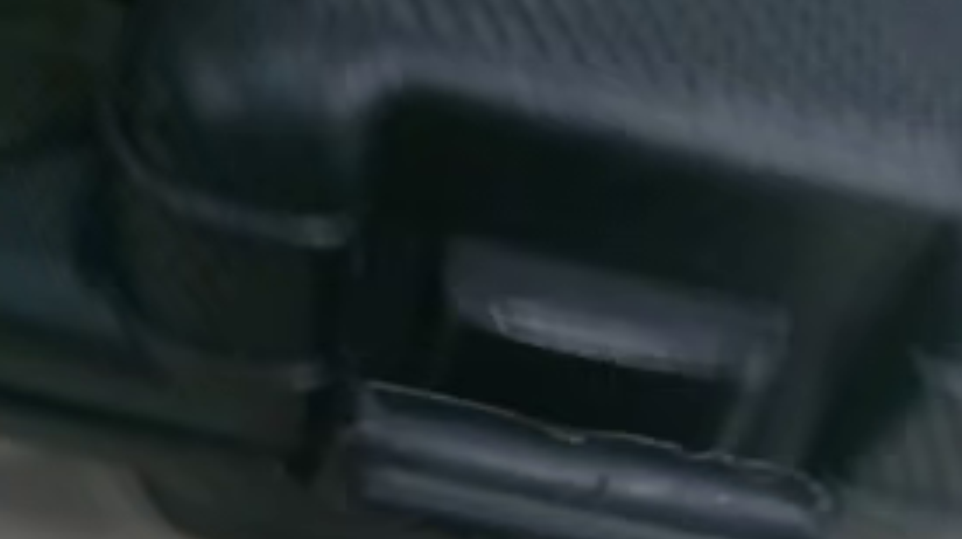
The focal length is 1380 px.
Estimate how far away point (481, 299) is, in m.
0.068
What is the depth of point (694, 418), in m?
0.073
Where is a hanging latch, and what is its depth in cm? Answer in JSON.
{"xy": [571, 488], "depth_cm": 7.4}
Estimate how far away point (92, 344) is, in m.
0.077
